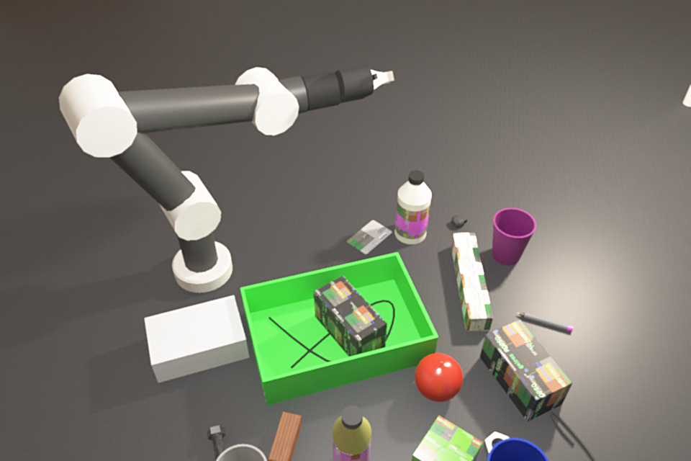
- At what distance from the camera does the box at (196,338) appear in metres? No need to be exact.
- about 1.11 metres
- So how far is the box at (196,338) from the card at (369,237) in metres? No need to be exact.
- about 0.43 metres
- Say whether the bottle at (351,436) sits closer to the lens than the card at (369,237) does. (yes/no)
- yes
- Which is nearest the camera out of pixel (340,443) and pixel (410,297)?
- pixel (340,443)
